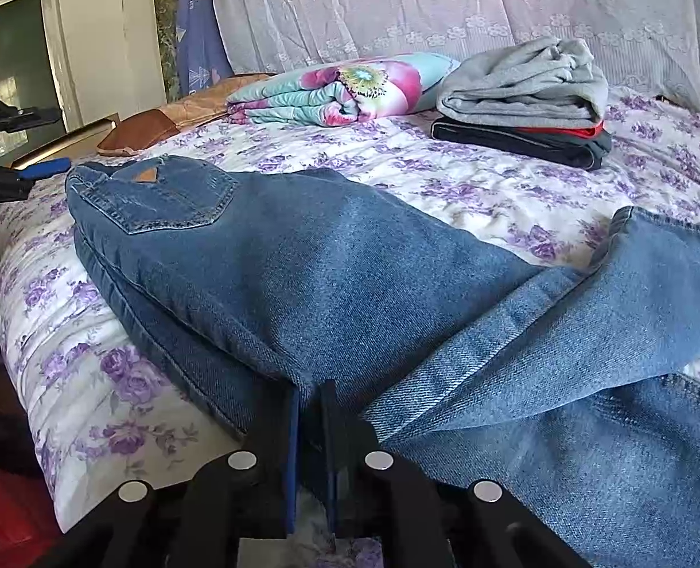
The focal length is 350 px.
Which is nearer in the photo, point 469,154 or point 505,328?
point 505,328

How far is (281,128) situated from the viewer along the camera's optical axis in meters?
0.622

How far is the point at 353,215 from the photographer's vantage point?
191 mm

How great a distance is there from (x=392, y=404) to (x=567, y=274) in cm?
11.5

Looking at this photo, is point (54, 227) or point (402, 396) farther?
point (54, 227)

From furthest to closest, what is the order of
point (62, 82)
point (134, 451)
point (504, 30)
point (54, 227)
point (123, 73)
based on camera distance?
point (123, 73), point (62, 82), point (504, 30), point (54, 227), point (134, 451)

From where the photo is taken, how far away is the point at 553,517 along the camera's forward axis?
79 mm

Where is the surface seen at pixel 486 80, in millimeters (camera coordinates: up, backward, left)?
(287, -414, -200)

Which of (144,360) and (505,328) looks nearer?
(505,328)

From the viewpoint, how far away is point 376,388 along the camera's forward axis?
124 mm

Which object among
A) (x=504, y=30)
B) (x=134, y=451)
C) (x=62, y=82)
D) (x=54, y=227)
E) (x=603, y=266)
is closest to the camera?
(x=134, y=451)

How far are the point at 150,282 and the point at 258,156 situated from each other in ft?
0.990

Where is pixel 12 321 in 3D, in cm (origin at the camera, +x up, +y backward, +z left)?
(-2.8, -20.0, 29.1)

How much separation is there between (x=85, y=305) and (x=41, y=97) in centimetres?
183.7

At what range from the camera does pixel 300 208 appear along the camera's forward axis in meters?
0.207

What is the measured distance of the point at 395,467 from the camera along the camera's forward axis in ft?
0.237

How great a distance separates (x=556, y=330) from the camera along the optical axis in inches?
4.72

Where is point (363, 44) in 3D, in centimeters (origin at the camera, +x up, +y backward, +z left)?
(70.6, -86.8, -6.0)

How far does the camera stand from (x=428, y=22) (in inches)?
28.37

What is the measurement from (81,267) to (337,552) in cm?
30.0

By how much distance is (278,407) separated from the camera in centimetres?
9.7

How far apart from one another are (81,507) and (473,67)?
0.662 metres

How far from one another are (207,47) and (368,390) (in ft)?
5.598
